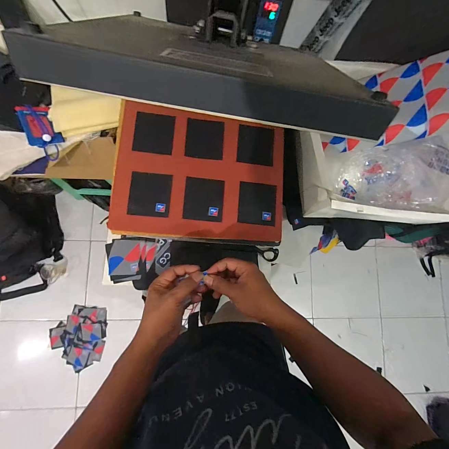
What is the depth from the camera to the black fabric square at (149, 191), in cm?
51.8
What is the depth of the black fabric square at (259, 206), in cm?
54.7
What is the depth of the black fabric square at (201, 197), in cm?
53.6
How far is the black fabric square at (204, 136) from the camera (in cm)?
54.6
